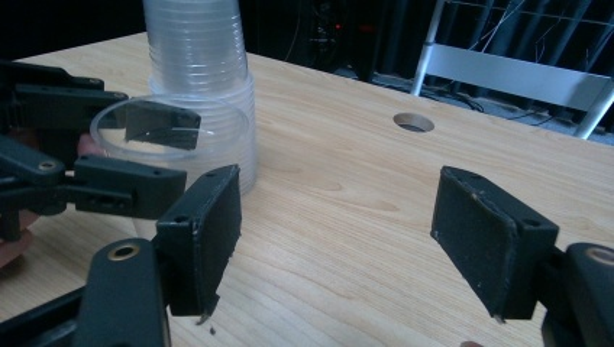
Input: What is the depth value of the spot at pixel column 270, row 291? A rough figure will do.
Output: about 0.2 meters
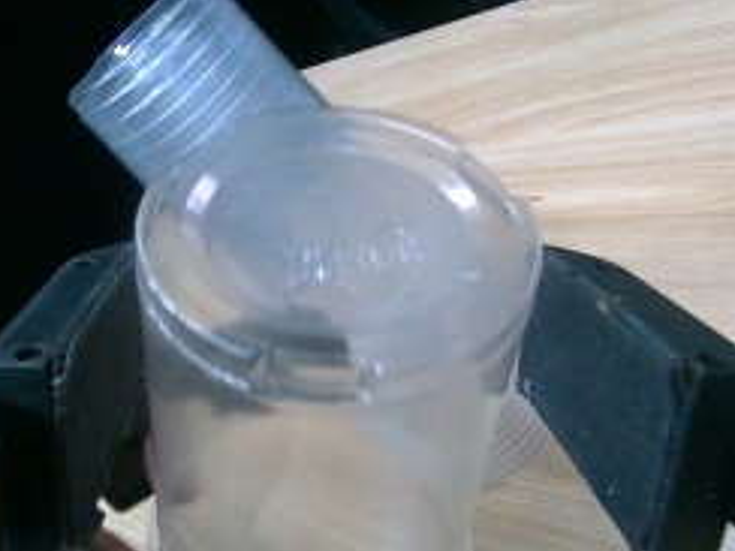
Input: What is the depth value of the spot at pixel column 456, row 91? A rough figure will do.
Output: about 0.4 meters
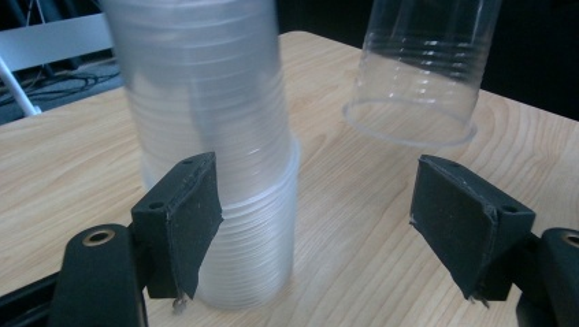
Input: What is the depth value of the spot at pixel column 334, row 62? A rough figure will do.
Output: about 0.4 meters
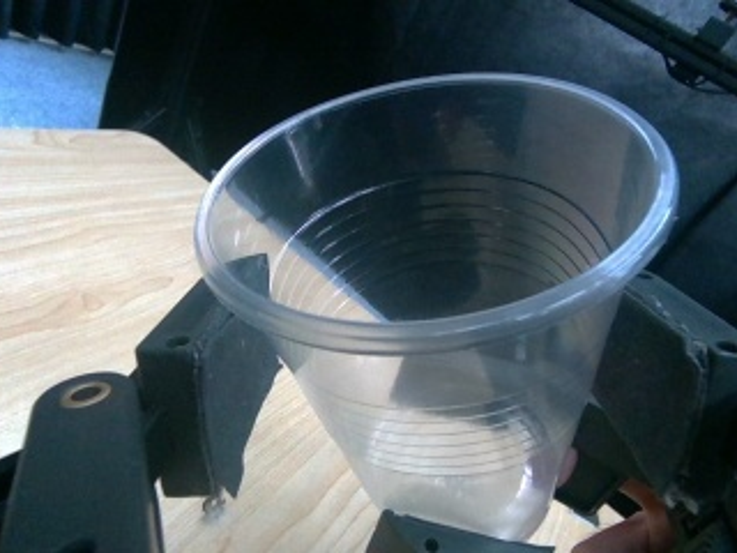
Input: What is the depth value of the spot at pixel column 229, row 127? A rough figure will do.
Output: about 1.4 meters
